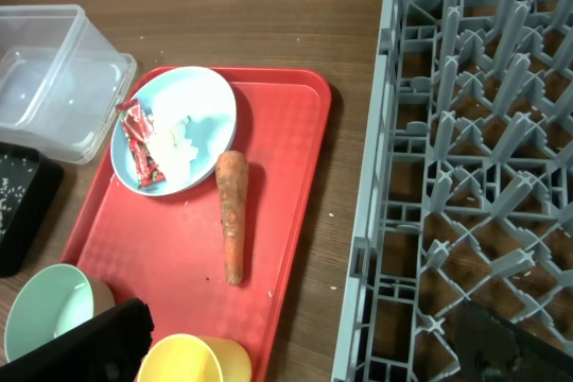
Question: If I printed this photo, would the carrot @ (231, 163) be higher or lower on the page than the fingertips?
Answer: higher

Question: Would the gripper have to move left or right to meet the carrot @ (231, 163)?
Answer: left

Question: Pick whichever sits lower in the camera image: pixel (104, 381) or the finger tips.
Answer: pixel (104, 381)

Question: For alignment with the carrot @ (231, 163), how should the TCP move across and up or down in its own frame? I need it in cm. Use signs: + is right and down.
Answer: -7.6, 5.9

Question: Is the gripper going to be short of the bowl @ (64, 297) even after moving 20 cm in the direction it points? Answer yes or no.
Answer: yes

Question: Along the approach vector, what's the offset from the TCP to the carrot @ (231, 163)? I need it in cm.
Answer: 28.1

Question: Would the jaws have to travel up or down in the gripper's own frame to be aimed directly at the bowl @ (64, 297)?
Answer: down

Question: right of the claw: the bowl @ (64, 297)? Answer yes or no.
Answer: no

